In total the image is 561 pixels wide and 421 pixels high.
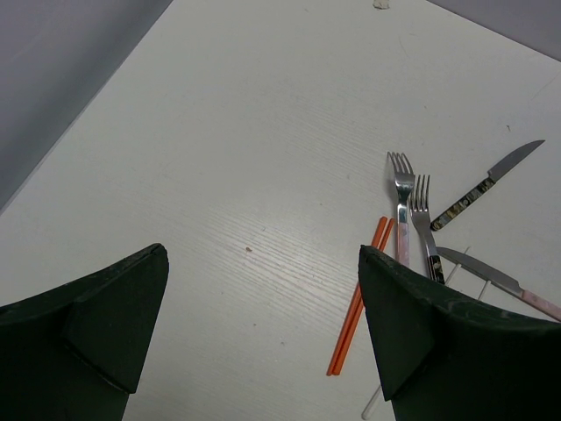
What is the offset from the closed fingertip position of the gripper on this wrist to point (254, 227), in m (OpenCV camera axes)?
(-0.016, -0.001, 0.240)

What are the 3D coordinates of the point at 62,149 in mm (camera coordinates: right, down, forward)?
(-242, -74, 391)

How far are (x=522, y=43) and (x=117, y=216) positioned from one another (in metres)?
0.642

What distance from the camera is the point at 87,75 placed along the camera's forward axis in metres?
0.433

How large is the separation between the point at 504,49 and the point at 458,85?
0.117 metres

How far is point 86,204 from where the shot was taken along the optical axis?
1.228ft

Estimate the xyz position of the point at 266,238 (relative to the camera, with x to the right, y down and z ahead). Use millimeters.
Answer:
(-8, 27, 387)

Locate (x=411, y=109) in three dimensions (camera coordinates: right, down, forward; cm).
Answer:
(18.8, -14.3, 46.7)

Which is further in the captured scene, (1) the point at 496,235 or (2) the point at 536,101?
(2) the point at 536,101

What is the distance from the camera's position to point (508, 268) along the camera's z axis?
1.354 ft

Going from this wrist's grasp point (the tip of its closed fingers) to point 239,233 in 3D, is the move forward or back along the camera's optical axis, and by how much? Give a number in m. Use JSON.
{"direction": "forward", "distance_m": 0.235}

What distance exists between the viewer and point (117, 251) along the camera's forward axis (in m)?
0.363

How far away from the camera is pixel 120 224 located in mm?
372

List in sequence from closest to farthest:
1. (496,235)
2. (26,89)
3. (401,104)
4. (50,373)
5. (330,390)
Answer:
(50,373) → (330,390) → (26,89) → (496,235) → (401,104)

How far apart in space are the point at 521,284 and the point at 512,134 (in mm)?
210

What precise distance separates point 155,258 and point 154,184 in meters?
0.276

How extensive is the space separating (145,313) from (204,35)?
44.4 centimetres

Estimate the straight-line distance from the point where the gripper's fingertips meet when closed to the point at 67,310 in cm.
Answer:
8.3

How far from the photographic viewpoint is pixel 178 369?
0.335 meters

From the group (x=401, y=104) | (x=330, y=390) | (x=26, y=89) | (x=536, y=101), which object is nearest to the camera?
(x=330, y=390)

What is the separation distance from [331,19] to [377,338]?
50.3 centimetres

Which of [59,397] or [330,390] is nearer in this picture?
[59,397]

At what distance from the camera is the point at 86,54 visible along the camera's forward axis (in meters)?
0.426

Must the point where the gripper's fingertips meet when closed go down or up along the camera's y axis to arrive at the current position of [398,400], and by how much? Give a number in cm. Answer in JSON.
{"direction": "down", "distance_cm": 3.9}

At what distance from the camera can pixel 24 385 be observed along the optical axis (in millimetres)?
66

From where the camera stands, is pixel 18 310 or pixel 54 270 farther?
pixel 54 270

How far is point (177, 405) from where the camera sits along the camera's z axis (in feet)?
1.068
